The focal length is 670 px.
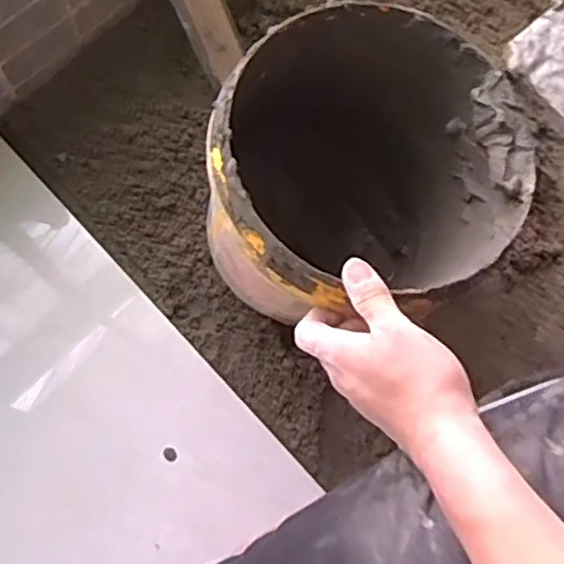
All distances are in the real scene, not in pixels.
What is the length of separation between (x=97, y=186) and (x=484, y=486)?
1.660 ft

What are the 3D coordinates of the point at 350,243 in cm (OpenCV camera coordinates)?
(6.9, -4.2, 71.5)

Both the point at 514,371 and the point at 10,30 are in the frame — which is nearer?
the point at 10,30

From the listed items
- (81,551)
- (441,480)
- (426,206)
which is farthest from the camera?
(426,206)

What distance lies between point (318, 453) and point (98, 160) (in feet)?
1.26

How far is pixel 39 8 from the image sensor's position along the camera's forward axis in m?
0.64

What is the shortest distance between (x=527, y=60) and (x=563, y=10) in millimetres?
44

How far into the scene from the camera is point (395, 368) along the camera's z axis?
1.389 feet

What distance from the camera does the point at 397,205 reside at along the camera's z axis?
700 mm

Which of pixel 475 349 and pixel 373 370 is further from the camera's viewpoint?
pixel 475 349

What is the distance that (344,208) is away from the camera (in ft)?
2.32

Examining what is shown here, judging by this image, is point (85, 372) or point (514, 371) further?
point (514, 371)

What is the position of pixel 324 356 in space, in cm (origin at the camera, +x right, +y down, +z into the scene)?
(2.7, 4.8, 46.5)

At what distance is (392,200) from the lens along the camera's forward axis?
699 mm

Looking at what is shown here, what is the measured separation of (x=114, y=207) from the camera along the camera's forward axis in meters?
0.72

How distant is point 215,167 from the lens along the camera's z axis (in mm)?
495

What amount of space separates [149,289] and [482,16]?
51.3 cm

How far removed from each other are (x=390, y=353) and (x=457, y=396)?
0.04 meters

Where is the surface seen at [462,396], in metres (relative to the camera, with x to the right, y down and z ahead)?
(0.104, 0.065, 0.423)

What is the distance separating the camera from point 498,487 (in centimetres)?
38.3

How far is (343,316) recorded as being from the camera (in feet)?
1.66

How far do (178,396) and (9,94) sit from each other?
0.38m

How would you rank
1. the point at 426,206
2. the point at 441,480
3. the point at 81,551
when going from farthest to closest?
1. the point at 426,206
2. the point at 81,551
3. the point at 441,480
